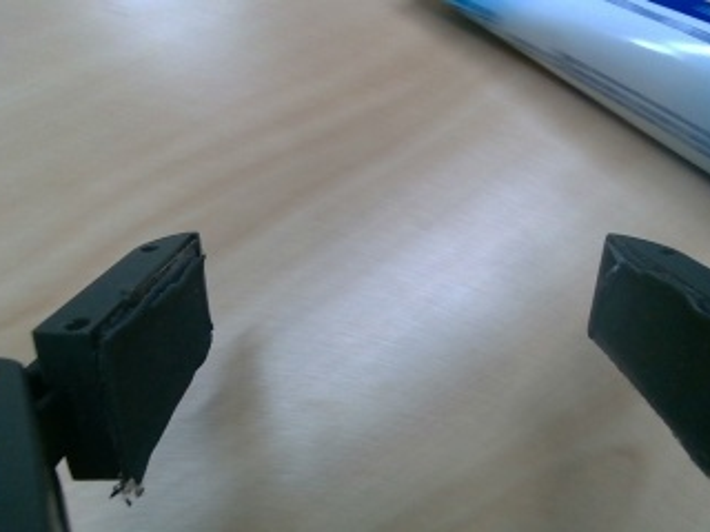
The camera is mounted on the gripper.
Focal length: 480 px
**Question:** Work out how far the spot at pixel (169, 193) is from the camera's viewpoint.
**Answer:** Depth: 0.14 m.

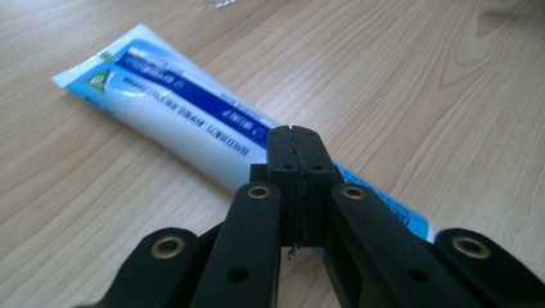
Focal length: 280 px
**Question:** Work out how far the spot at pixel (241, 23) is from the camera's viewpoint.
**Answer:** Depth: 0.19 m.

